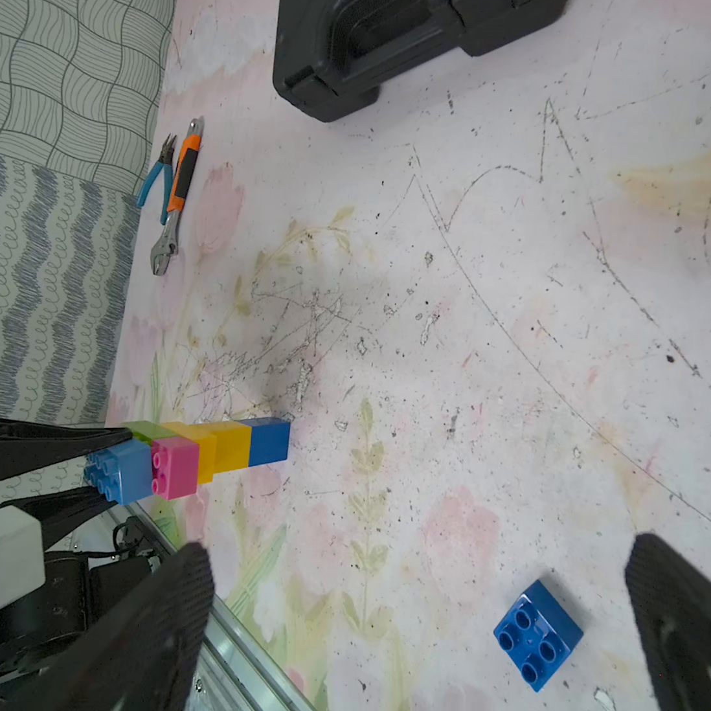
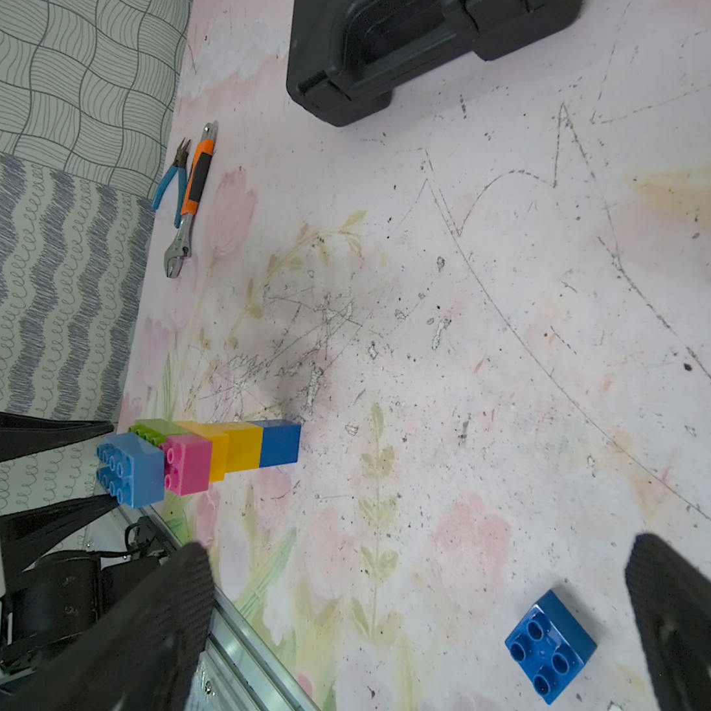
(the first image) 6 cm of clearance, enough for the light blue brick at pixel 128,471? yep
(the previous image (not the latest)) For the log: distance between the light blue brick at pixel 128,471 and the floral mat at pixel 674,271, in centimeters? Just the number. 34.7
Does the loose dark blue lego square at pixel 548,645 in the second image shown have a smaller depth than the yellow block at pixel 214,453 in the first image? yep
